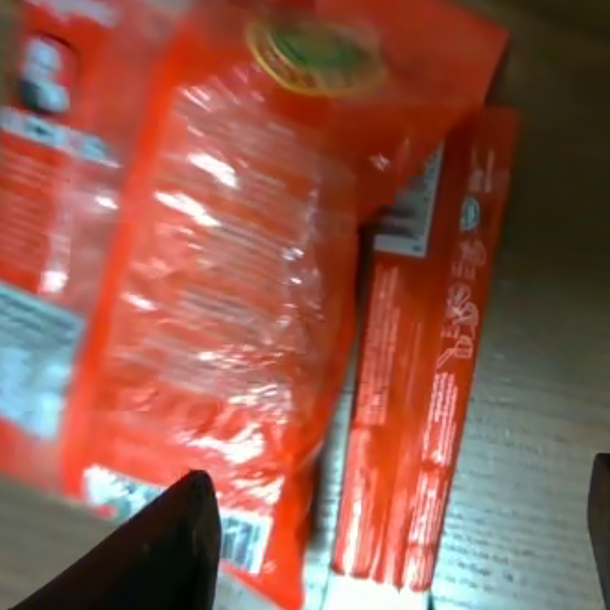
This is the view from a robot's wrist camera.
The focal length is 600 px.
- Relative to the gripper, how far over to the left or right is the narrow red stick packet at (441, 225), in m? Format: JSON Use signs: + is right.
- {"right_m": 0.012}
- Determine the axial distance between the fingertips and the narrow red stick packet at (441, 225). (Unit: m) Format: JSON
- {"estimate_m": 0.068}
- in the cam frame, jaws up or down toward the narrow red stick packet at (441, 225)
Format: JSON
- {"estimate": "up"}
